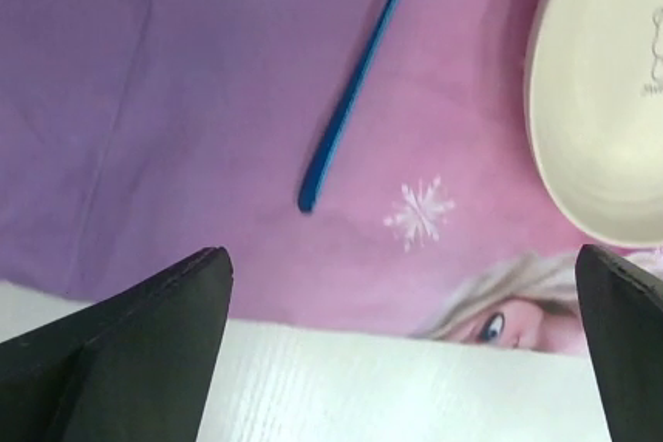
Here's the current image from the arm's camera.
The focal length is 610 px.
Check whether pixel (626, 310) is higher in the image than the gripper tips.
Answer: no
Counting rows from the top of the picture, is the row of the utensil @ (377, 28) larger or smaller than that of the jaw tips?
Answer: smaller
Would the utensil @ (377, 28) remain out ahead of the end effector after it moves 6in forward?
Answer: no
